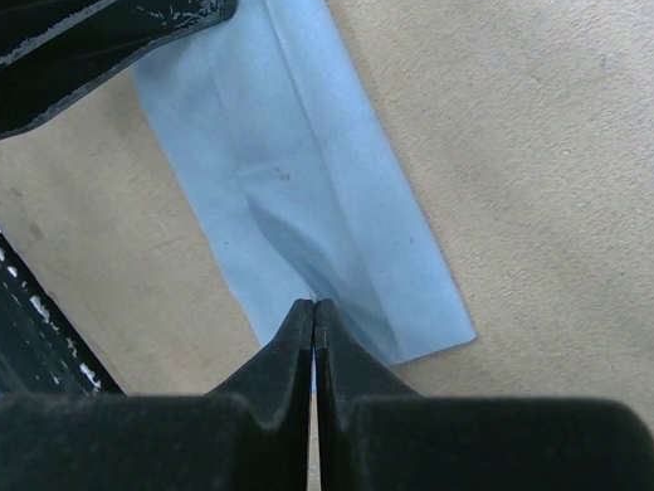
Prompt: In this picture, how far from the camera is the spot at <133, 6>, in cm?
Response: Somewhere near 13.1 centimetres.

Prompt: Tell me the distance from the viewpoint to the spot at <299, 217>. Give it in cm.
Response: Somewhere near 16.1 centimetres.

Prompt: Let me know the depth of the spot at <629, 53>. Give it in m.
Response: The camera is 0.121 metres from the spot at <629, 53>.

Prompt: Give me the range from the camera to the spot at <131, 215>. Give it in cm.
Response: 19.0 centimetres or so.

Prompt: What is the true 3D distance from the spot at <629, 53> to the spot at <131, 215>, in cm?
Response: Somewhere around 16.8 centimetres.

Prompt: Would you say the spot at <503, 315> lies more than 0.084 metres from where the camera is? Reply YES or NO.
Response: YES

